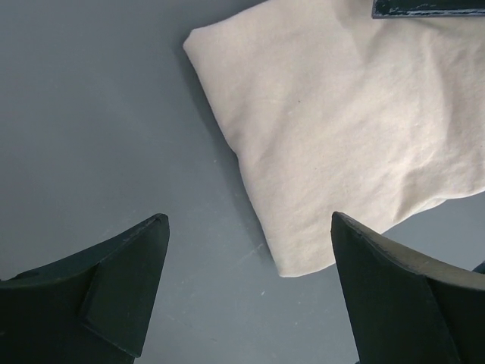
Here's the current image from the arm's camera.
Is the tan cloth at (349, 113) still farther away than 60 mm along the line the tool tip is pointing? Answer yes or no. Yes.
Looking at the image, is the tan cloth at (349, 113) situated on the gripper's left or right? right
